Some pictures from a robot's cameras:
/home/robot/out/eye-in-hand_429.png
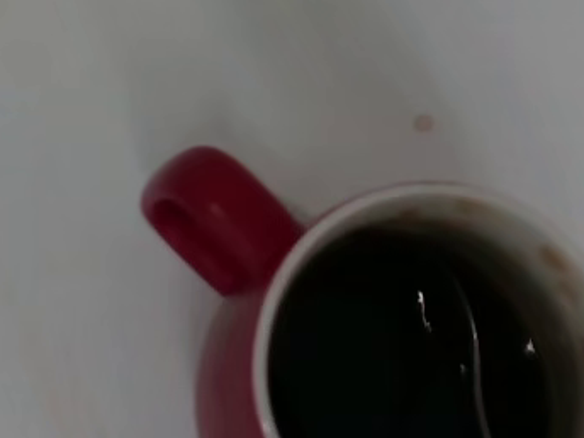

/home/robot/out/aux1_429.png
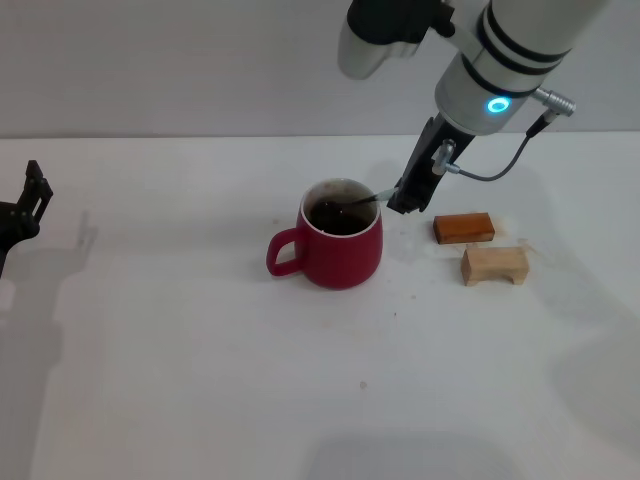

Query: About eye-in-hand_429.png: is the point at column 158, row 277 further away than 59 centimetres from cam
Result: Nope
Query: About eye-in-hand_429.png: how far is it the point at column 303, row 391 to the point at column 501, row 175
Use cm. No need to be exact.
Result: The distance is about 10 centimetres.
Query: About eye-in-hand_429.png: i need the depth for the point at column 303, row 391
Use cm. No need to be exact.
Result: It's roughly 26 centimetres from the lens.
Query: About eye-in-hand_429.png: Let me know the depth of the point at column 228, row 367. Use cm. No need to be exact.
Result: It's about 22 centimetres away.
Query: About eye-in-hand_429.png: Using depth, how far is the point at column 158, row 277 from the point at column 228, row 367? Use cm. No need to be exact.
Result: Somewhere around 7 centimetres.
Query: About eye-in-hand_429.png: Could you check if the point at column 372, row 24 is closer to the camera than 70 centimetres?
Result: Yep
